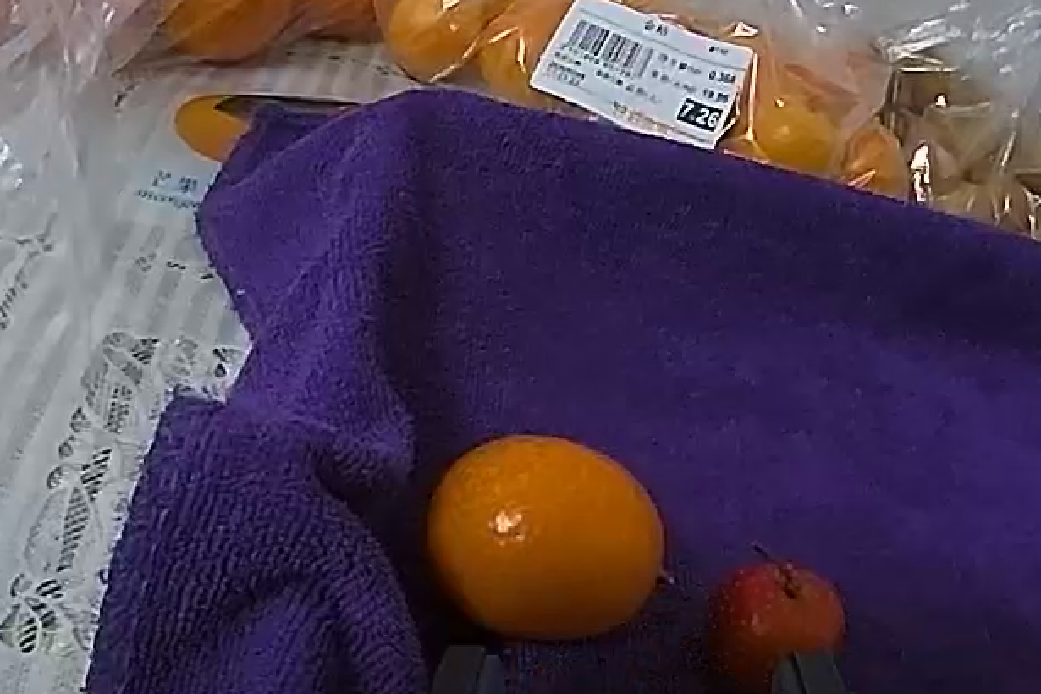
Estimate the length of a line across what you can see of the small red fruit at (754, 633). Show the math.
Actual size ≈ 2.3 cm
Edge pixels: (713, 665), (825, 579)
Size in pixels = √((825 − 713)² + (665 − 579)²) = 141 px
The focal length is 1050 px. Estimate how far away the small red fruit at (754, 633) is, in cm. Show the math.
Distance from the camera = focal length × actual size ÷ size in pixels = 1050 × 2.3 ÷ 141 = 17.1 cm
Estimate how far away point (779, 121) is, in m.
0.287
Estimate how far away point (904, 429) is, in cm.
23.6
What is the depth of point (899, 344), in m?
0.254
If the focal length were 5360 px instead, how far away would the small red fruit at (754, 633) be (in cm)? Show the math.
Distance from the camera = focal length × actual size ÷ size in pixels = 5360 × 2.3 ÷ 141 = 87.4 cm
